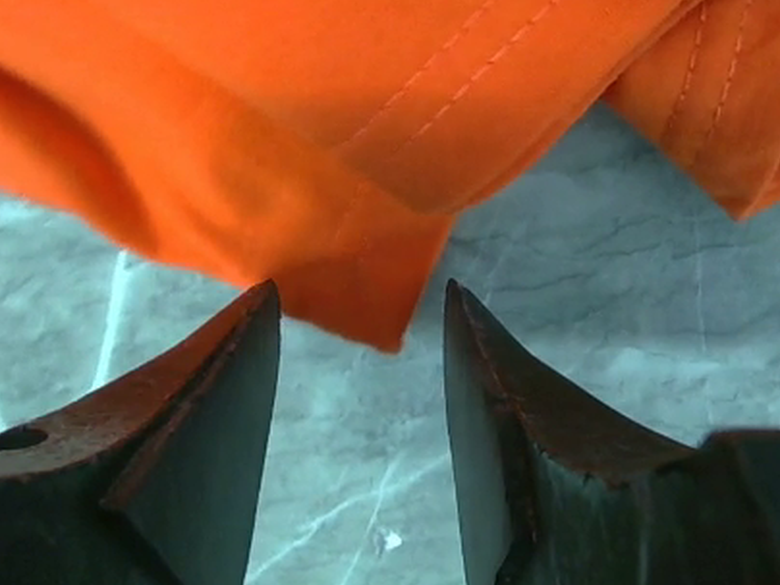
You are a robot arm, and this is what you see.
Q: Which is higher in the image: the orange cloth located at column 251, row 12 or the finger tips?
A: The orange cloth located at column 251, row 12.
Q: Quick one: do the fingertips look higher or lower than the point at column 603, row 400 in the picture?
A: Higher.
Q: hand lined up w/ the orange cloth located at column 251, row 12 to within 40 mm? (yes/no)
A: No.
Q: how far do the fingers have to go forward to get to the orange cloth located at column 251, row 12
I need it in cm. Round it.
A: Approx. 1 cm.
